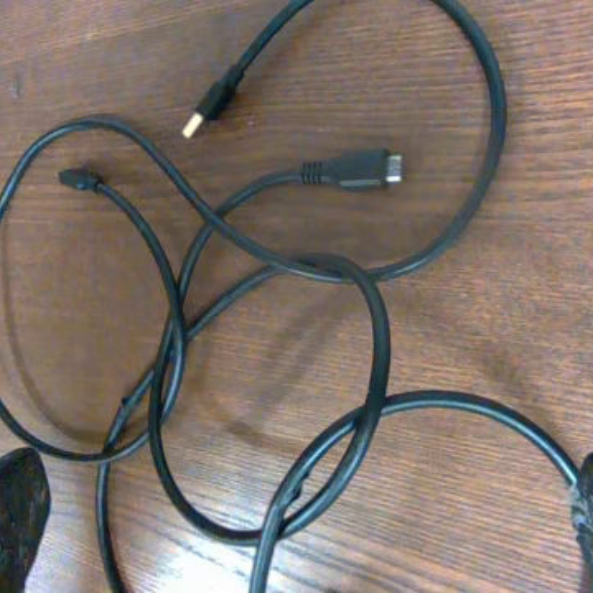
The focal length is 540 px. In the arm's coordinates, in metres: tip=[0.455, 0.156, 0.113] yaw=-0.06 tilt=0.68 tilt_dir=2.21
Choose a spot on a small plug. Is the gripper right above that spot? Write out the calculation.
Small plug: pixel (364, 172)
Where the gripper would land: (451, 414)
Gap right in the picture ≈ -0.034 m
Gap up in the picture ≈ 0.092 m
Picture right, in the arm's axes = (cos(yaw), sin(yaw)) = (cos(-0.06), sin(-0.06)) = (0.998, -0.060)
Picture up, in the arm's axes = (-sin(yaw), cos(yaw)) = (0.060, 0.998)
Move = gap right × picture right + gap up × picture up = -0.034 × (0.998, -0.060) + 0.092 × (0.060, 0.998) = (-0.028, 0.094) m
Target = tip + move = (0.455, 0.156) + (-0.028, 0.094) = (0.427, 0.250) m
Length of the move = √((-0.028)² + 0.094²) = 0.098 m
Lined up (within 0.02 m)? 0.098 ≥ 0.02, so no
